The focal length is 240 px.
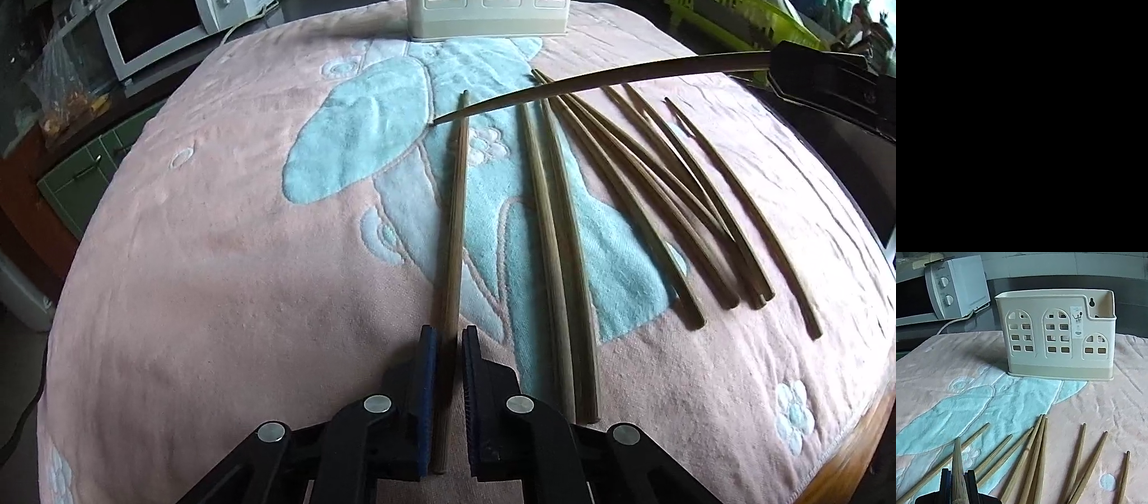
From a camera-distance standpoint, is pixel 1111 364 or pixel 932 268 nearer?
pixel 1111 364

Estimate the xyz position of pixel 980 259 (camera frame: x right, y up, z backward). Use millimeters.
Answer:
(-159, 564, -1038)

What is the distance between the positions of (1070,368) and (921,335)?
0.642 m

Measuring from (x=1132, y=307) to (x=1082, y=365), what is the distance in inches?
32.60

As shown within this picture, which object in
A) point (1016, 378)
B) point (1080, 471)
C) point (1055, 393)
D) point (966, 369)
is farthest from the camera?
point (966, 369)

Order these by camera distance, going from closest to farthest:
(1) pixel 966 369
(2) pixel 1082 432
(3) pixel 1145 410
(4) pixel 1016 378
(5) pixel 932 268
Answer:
1. (2) pixel 1082 432
2. (3) pixel 1145 410
3. (4) pixel 1016 378
4. (1) pixel 966 369
5. (5) pixel 932 268

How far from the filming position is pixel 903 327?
993 mm

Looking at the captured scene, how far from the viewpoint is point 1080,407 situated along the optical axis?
1.130 feet

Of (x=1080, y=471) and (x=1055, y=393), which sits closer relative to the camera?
(x=1080, y=471)

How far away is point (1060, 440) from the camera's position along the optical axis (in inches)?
11.36

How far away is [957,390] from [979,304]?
71.6 cm

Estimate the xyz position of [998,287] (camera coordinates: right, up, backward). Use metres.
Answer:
(-0.095, 0.461, -1.164)

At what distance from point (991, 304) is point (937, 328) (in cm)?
37.1

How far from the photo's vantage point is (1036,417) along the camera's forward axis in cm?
33.0

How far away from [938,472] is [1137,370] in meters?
0.389

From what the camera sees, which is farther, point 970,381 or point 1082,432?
point 970,381

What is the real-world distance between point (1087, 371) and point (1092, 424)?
0.119 m

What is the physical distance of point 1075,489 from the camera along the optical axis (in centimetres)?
22.3

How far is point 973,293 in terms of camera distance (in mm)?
978

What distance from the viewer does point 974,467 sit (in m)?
0.260

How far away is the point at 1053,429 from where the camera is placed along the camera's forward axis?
1.004 ft

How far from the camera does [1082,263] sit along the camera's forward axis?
102.0cm

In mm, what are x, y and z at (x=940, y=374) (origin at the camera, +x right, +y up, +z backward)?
(-164, 8, -470)
